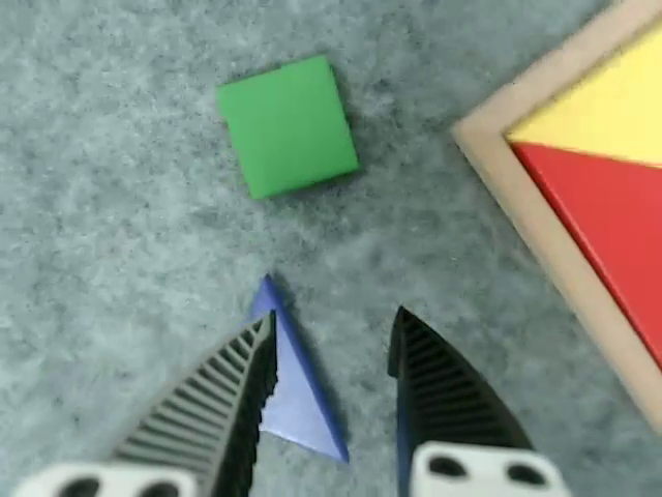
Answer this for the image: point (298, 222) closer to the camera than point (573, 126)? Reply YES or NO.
NO
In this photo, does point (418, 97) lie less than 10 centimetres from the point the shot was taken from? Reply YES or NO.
NO
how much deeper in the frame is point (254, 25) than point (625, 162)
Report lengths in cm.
Roughly 2.4 centimetres farther from the camera.
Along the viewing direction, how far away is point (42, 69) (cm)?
The depth is 16.8 centimetres.
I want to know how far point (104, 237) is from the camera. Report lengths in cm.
17.1 centimetres from the camera.
